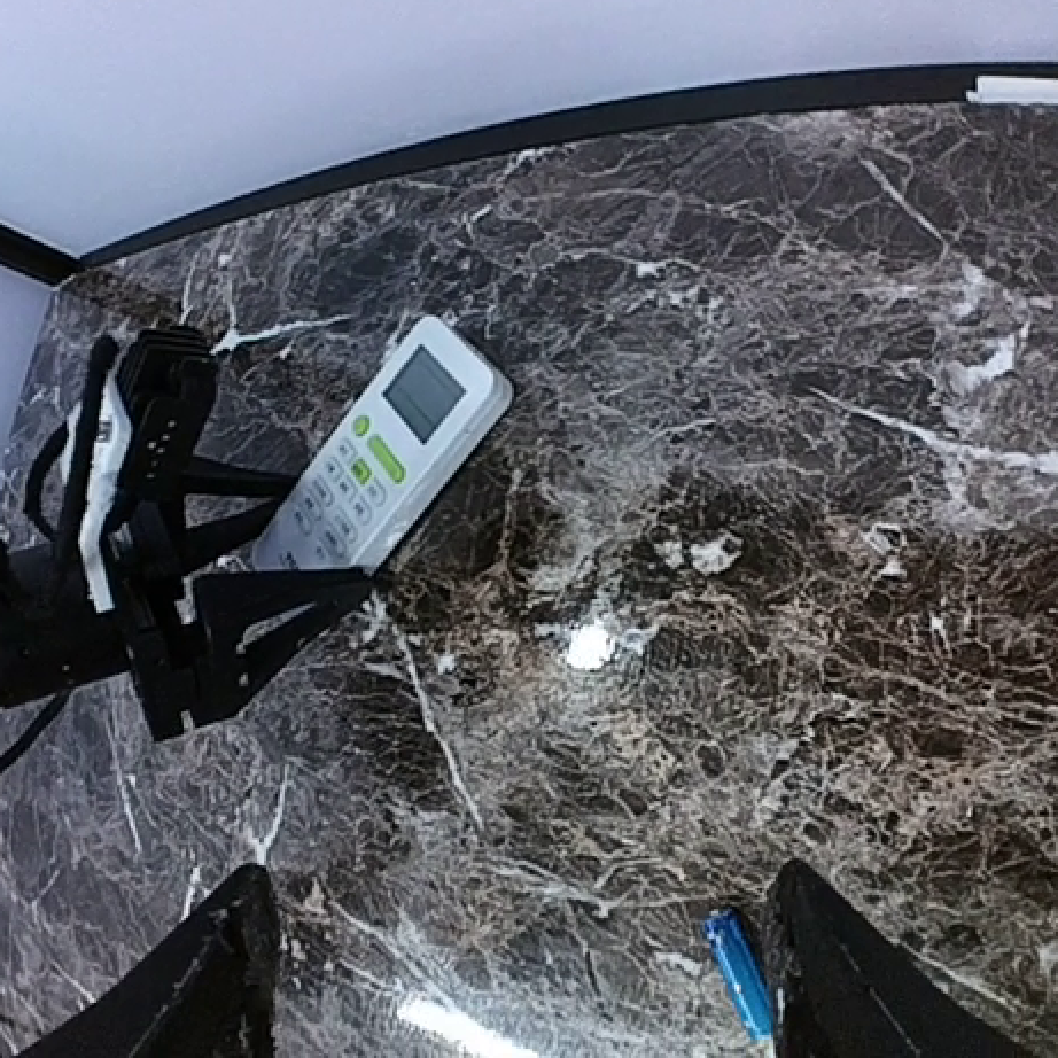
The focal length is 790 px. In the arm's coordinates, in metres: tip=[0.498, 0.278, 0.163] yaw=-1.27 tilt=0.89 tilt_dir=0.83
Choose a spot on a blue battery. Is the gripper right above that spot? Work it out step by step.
Blue battery: at (726, 930)
Spot straight below the gripper: (784, 806)
Gap right in the picture ~ -0.017 m
Gap up in the picture ~ -0.038 m
Picture right, in the arm's axes = (cos(yaw), sin(yaw)) = (cos(-1.27), sin(-1.27)) = (0.296, -0.955)
Picture up, in the arm's axes = (-sin(yaw), cos(yaw)) = (0.955, 0.296)
Move = gap right * picture right + gap up * picture up = -0.017 * (0.296, -0.955) + (-0.038) * (0.955, 0.296) = (-0.041, 0.005) m
New position = tip + move = (0.498, 0.278) + (-0.041, 0.005) = (0.457, 0.283) m
Distance to move = sqrt((-0.041)**2 + 0.005**2) = 0.041 m
Lined up (within 0.02 m)? 0.041 >= 0.02, so no
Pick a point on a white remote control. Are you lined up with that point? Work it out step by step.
White remote control: at (398, 444)
Spot straight below the gripper: (784, 806)
Gap right in the picture ~ -0.138 m
Gap up in the picture ~ 0.137 m
Picture right, in the arm's axes = (cos(yaw), sin(yaw)) = (cos(-1.27), sin(-1.27)) = (0.296, -0.955)
Picture up, in the arm's axes = (-sin(yaw), cos(yaw)) = (0.955, 0.296)
Move = gap right * picture right + gap up * picture up = -0.138 * (0.296, -0.955) + 0.137 * (0.955, 0.296) = (0.090, 0.172) m
New position = tip + move = (0.498, 0.278) + (0.090, 0.172) = (0.588, 0.450) m
Distance to move = sqrt(0.090**2 + 0.172**2) = 0.194 m
Lined up (within 0.02 m)? 0.194 >= 0.02, so no
